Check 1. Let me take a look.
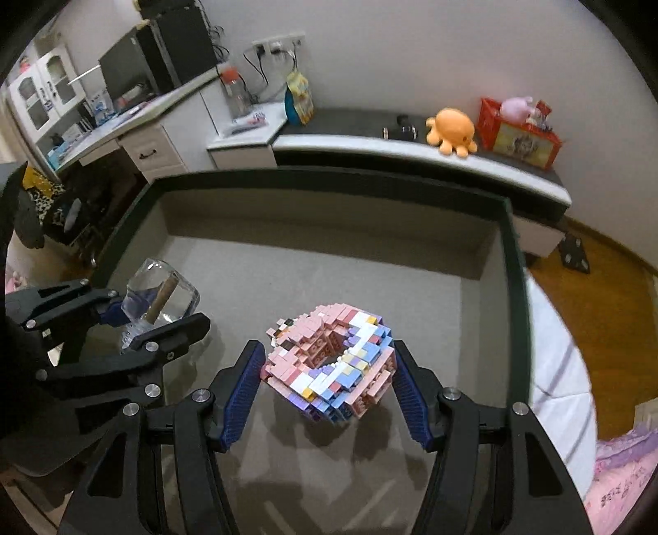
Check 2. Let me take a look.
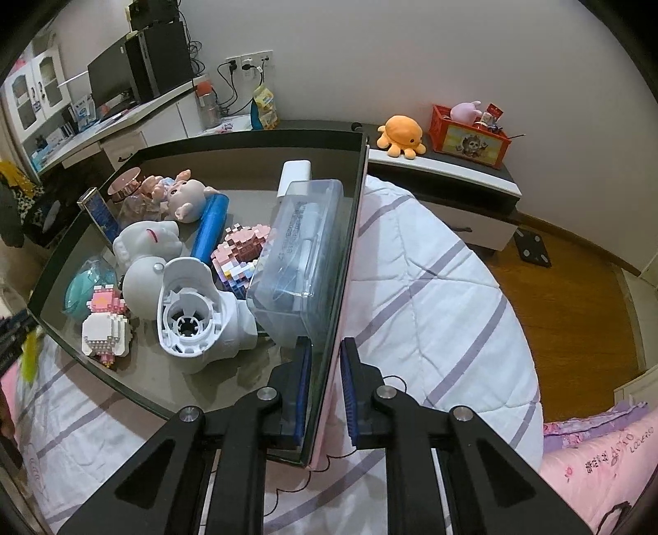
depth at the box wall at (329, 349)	3.7 inches.
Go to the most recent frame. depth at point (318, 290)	4.2 inches.
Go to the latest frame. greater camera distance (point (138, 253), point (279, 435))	Point (138, 253).
